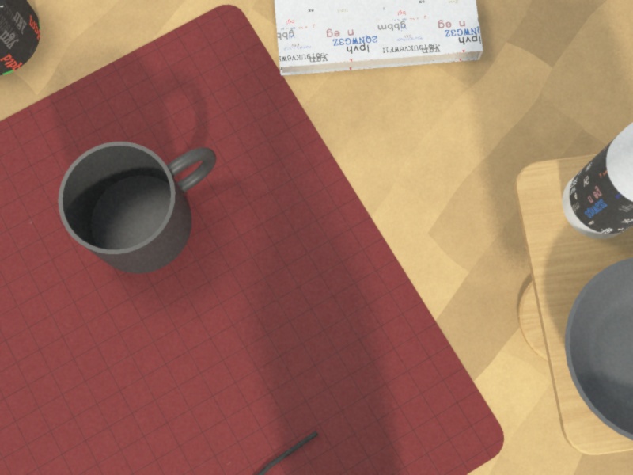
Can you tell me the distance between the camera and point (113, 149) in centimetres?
57.3

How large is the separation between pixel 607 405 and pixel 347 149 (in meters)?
0.291

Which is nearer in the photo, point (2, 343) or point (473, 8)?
point (2, 343)

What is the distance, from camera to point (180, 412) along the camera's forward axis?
59.8cm

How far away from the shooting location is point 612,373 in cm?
47.9

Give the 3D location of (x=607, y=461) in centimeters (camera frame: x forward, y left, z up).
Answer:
(59.0, -22.0, -17.0)

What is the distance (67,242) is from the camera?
2.062ft

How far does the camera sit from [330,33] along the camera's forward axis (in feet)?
2.133

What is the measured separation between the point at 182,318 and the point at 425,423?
8.08 inches

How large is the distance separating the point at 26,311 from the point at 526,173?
395 mm

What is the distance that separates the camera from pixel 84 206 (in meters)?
0.607

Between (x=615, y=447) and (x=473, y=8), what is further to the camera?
(x=473, y=8)

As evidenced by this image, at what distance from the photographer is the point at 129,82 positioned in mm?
659

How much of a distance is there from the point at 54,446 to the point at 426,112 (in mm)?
397

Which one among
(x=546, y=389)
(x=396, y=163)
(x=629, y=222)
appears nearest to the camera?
(x=629, y=222)

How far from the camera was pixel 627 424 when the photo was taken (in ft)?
1.501

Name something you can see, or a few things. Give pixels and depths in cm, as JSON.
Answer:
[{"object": "mug", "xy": [130, 203], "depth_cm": 63.1}]

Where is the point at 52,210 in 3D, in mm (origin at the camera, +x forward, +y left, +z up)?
(634, 215, 22)
